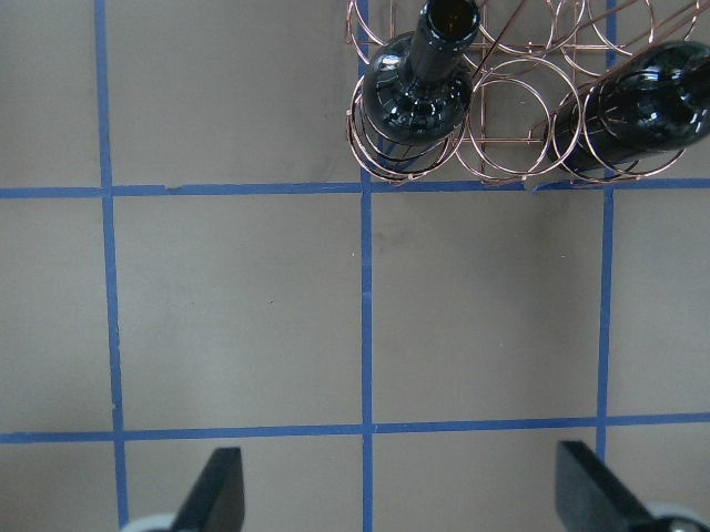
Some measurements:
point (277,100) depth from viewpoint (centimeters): 48.2
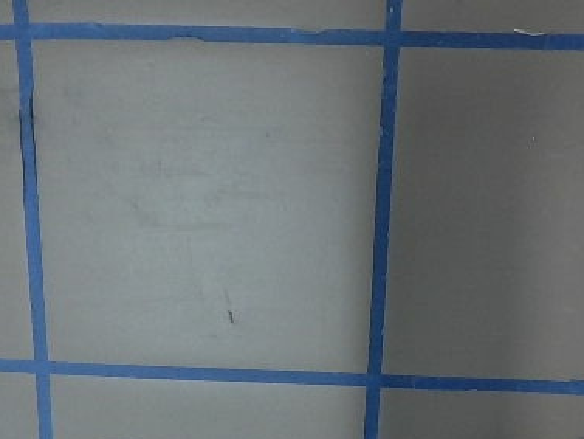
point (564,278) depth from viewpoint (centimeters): 48.9
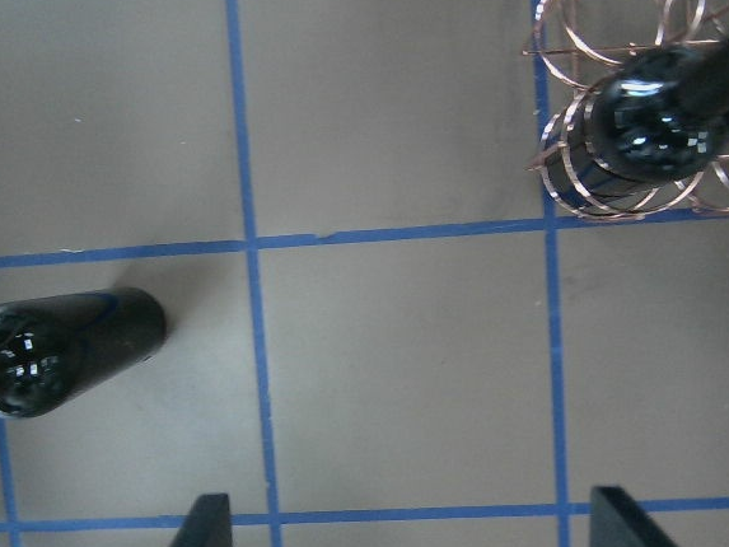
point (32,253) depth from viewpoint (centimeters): 50.7
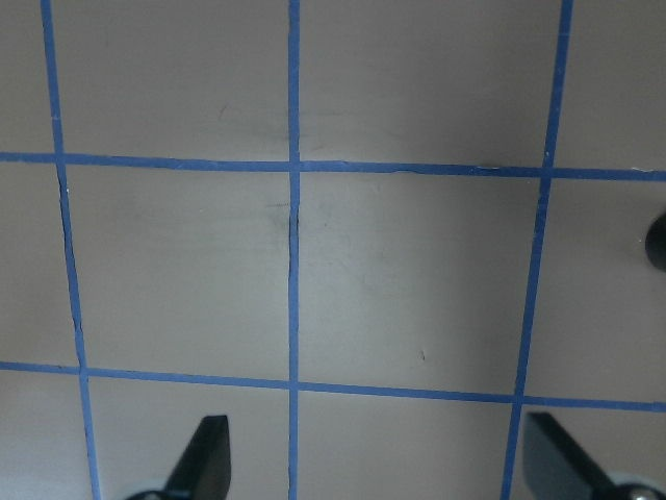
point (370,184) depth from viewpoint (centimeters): 46.9
